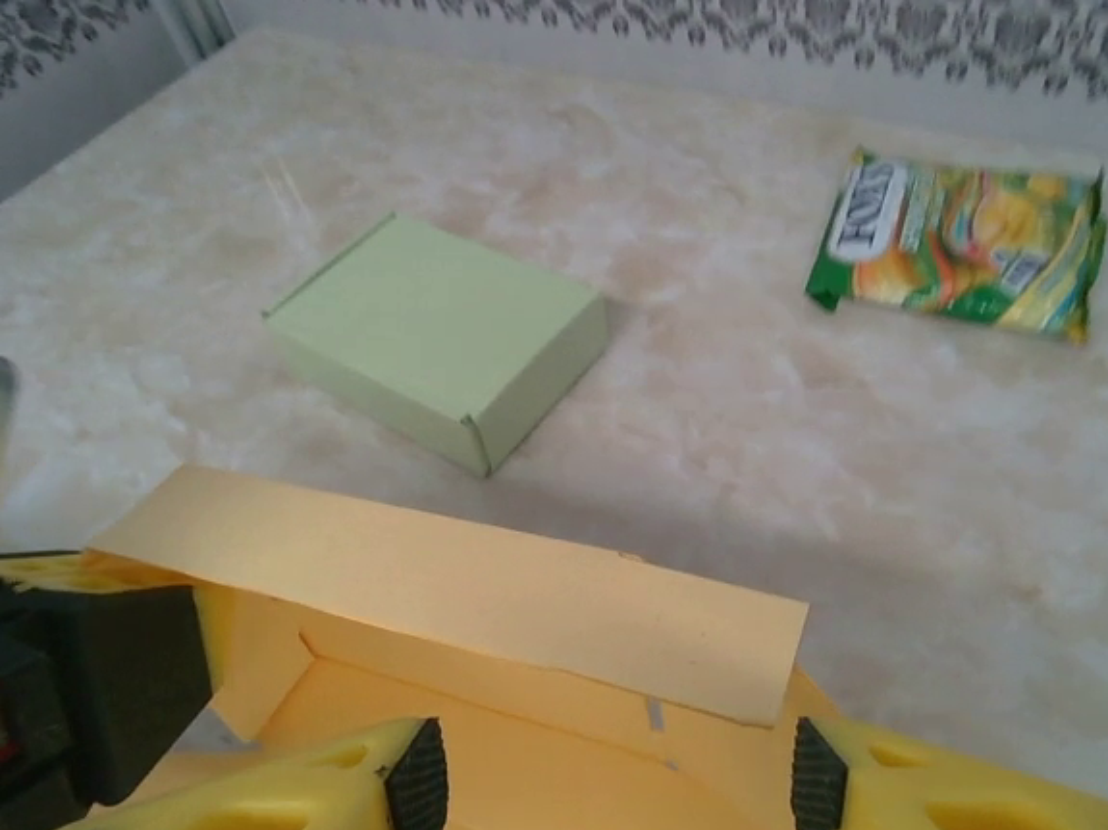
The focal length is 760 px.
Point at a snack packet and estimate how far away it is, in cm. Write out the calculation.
Pixel: (991, 249)
Edges: (830, 225), (1099, 261)
Size in the image = sqrt((1099 - 830)^2 + (261 - 225)^2) = 271 px
Physical size: about 14.1 cm
Depth = focal length * physical size / size in the image = 760 * 14.1 / 271 = 39.5 cm
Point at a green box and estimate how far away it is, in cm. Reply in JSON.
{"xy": [455, 341], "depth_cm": 37.3}
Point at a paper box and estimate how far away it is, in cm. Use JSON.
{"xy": [554, 659], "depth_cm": 16.7}
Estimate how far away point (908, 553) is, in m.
0.332
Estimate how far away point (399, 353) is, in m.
0.372
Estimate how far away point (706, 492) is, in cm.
36.0
